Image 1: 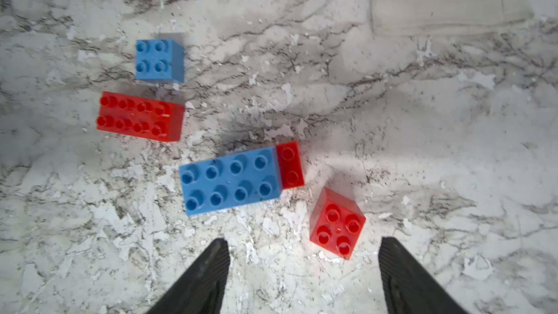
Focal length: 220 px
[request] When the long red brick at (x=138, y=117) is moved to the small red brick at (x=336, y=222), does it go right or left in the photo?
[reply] right
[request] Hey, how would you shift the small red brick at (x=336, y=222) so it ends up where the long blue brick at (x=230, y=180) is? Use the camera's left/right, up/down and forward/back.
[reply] left by 0.071 m, then up by 0.031 m, then back by 0.012 m
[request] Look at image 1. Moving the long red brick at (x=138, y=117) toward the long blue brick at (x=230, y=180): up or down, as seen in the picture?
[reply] down
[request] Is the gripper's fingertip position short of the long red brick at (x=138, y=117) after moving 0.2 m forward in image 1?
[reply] no
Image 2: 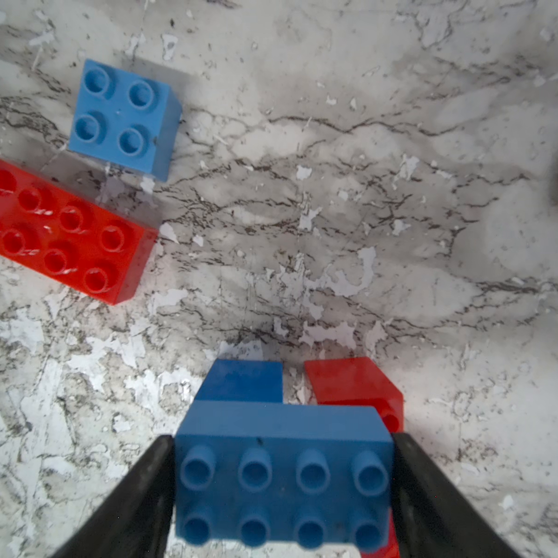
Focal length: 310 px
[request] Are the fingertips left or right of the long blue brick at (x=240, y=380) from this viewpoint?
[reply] right
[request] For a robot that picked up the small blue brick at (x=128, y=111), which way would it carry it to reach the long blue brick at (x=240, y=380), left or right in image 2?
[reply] right
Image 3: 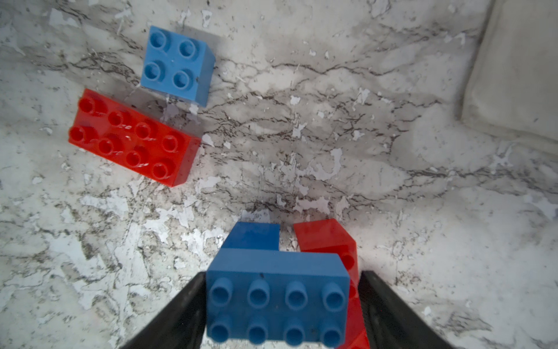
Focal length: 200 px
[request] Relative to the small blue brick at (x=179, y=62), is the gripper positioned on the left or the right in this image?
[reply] right
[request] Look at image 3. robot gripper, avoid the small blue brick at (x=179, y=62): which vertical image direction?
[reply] down
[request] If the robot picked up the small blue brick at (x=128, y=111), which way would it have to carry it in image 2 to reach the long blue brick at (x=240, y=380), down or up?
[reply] down
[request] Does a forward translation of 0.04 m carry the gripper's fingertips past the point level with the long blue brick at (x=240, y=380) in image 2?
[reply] yes
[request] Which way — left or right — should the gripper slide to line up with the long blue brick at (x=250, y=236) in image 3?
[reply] left
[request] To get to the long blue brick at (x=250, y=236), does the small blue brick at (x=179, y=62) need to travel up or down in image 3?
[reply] down
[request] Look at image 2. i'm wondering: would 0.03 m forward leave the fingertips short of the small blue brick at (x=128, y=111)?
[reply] yes
